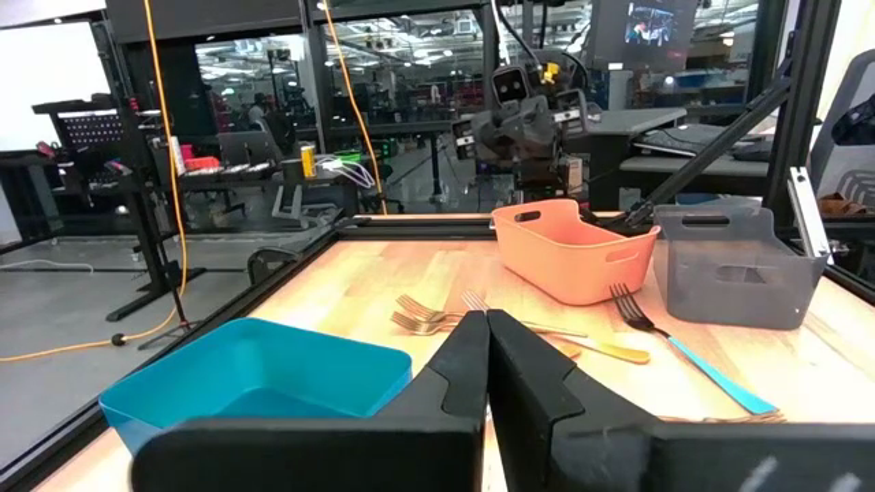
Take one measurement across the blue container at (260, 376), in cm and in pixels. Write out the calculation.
Real span ~ 20.7 cm
Edges: (98, 401), (402, 351)
Span in pixels = sqrt((402 - 98)**2 + (401 - 351)**2) = 308 px
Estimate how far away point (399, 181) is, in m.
3.803
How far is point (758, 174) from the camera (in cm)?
86.7
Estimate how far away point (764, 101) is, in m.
0.631
